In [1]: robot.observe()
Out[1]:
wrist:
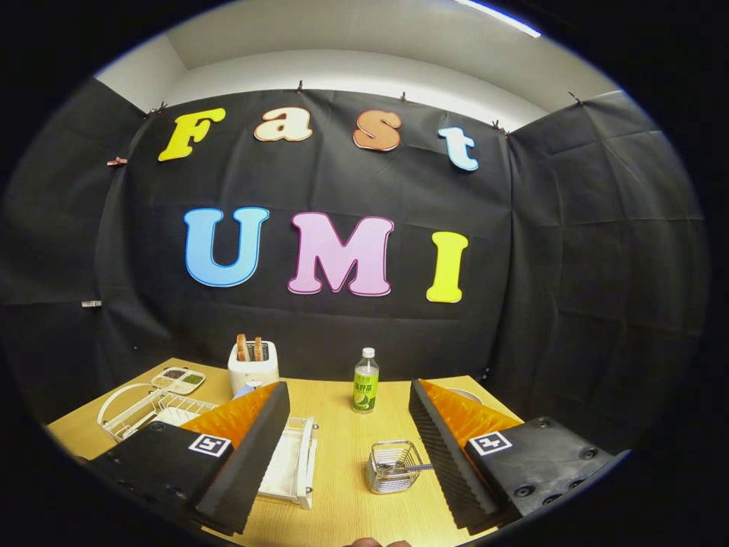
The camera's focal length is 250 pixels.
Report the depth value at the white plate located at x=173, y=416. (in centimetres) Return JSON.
{"value_cm": 35.6}
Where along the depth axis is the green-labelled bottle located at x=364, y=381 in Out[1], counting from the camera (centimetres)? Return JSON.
{"value_cm": 54.3}
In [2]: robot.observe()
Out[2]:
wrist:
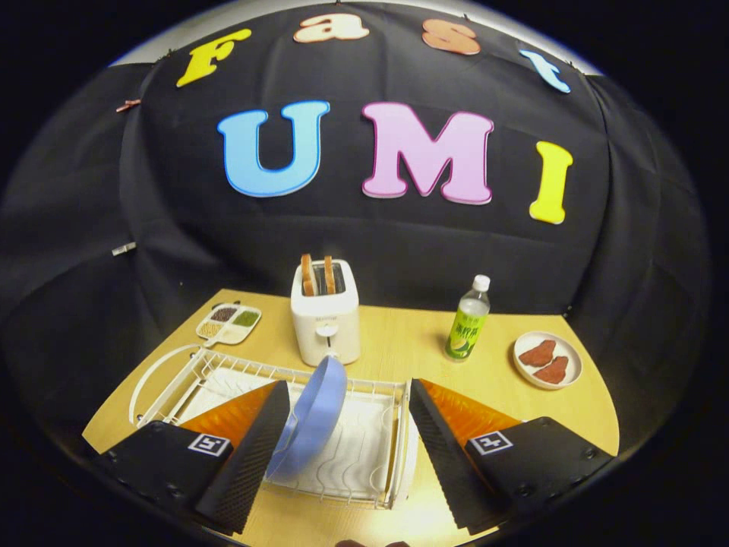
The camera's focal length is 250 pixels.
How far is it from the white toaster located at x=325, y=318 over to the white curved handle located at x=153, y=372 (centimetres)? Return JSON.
{"value_cm": 44.4}
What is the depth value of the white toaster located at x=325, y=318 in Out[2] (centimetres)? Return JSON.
{"value_cm": 40.1}
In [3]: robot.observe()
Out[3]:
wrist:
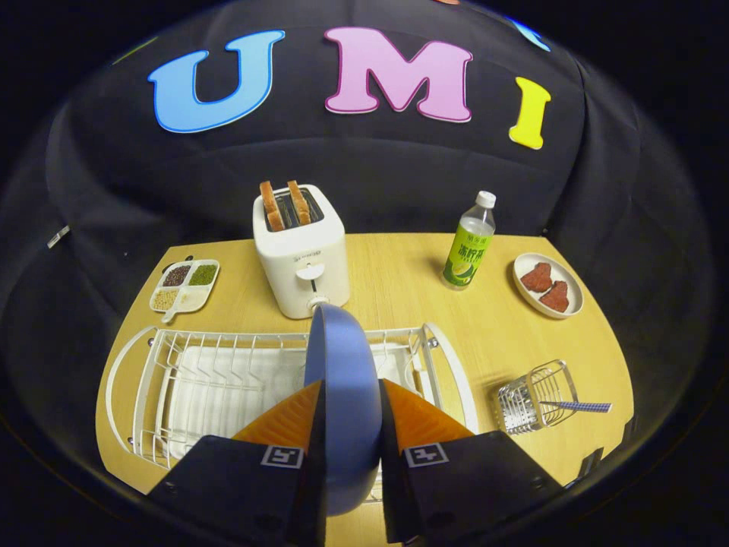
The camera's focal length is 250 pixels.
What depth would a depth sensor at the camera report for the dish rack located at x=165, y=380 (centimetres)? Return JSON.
{"value_cm": 26.3}
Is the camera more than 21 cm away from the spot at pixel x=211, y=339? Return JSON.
{"value": true}
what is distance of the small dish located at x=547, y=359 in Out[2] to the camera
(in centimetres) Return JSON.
{"value_cm": 43.4}
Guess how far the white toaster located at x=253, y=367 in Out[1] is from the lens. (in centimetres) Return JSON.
{"value_cm": 48.8}
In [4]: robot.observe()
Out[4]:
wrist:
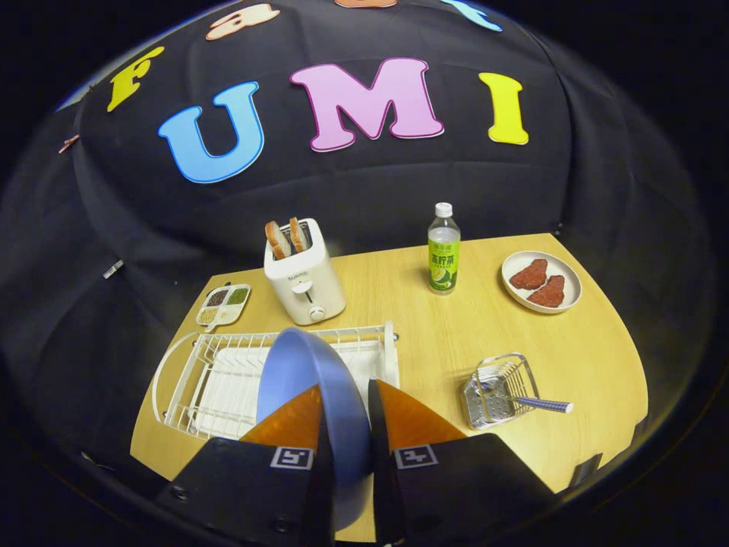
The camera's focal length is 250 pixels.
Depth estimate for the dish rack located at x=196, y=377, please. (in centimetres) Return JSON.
{"value_cm": 40.2}
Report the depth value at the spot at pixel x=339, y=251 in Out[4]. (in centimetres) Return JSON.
{"value_cm": 74.5}
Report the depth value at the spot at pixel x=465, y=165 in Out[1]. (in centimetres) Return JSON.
{"value_cm": 95.0}
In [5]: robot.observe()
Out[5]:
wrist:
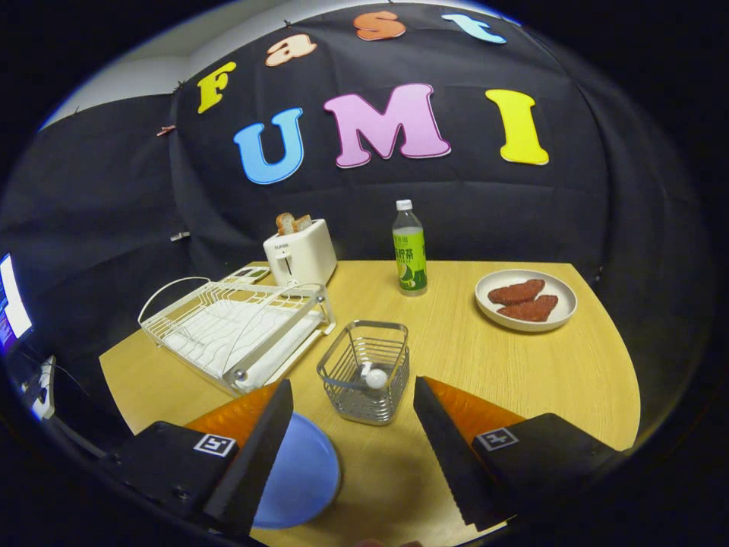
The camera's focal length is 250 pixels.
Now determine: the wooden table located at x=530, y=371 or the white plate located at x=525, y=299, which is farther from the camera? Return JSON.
{"value": "white plate"}
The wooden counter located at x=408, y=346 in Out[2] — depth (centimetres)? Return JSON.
{"value_cm": 54.1}
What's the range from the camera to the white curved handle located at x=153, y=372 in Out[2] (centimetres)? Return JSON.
{"value_cm": 36.1}
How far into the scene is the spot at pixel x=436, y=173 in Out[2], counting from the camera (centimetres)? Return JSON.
{"value_cm": 56.0}
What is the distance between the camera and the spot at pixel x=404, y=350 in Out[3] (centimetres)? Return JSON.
{"value_cm": 35.0}
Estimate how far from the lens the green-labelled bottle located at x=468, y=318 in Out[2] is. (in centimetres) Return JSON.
{"value_cm": 42.8}
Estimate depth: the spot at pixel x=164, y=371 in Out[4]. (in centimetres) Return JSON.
{"value_cm": 41.4}
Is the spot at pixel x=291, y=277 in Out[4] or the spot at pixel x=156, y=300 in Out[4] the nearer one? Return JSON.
{"value": "spot at pixel x=291, y=277 in Out[4]"}
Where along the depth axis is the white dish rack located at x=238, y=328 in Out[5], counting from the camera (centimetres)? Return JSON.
{"value_cm": 47.1}
